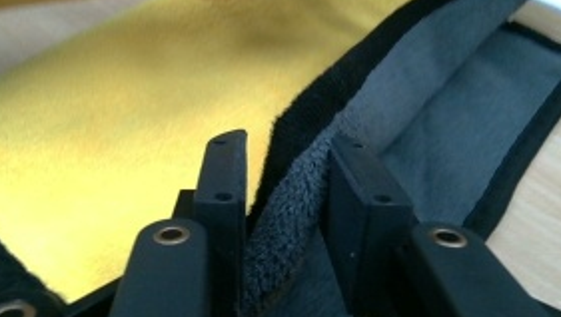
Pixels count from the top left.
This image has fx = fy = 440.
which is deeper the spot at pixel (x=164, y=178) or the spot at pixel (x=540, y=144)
the spot at pixel (x=540, y=144)
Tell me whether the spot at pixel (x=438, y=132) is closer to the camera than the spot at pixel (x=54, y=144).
no
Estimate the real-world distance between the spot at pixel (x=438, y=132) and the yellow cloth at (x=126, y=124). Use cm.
14.1 cm
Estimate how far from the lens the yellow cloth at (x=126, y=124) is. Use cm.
18.0 cm
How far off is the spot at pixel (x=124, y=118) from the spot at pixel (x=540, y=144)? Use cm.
19.0 cm
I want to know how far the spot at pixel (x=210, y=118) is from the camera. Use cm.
18.8 cm
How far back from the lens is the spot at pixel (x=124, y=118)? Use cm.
18.2 cm
